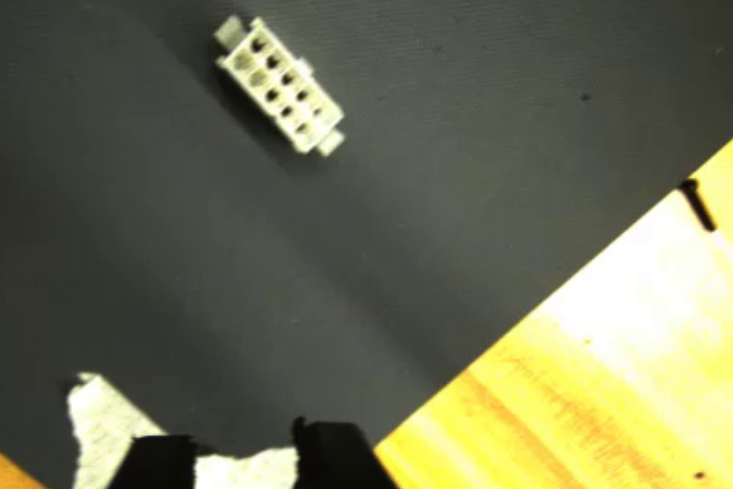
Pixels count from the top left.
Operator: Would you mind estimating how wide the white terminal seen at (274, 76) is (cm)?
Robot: approximately 1.2 cm
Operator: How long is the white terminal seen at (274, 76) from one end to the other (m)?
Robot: approximately 0.033 m
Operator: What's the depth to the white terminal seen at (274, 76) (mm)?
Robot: approximately 221 mm
